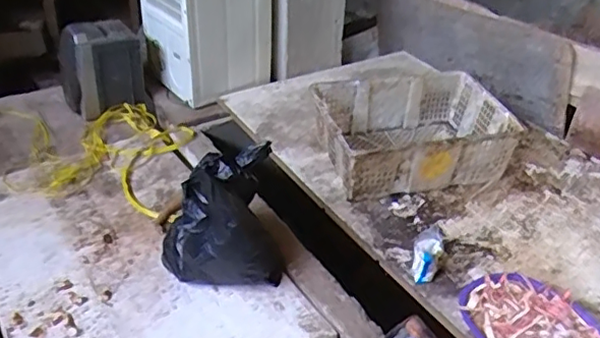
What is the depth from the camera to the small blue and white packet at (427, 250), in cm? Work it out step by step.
Edges: (432, 225), (427, 282)
Actual size across the line of sight: about 12.5 cm
Size in the image = sqrt((432 - 427)^2 + (282 - 225)^2) = 57 px
Focal length: about 590 px
Depth = focal length * actual size / size in the image = 590 * 12.5 / 57 = 129.4 cm
